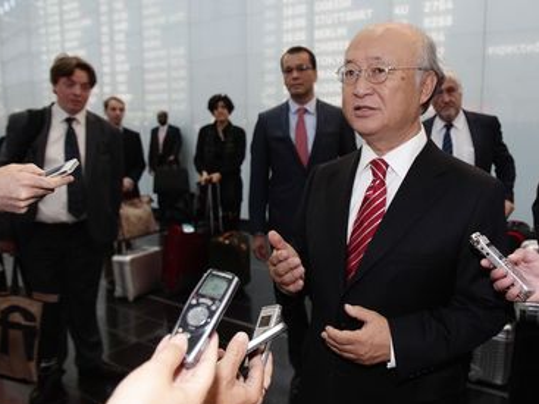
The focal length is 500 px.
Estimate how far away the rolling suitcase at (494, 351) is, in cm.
303.7
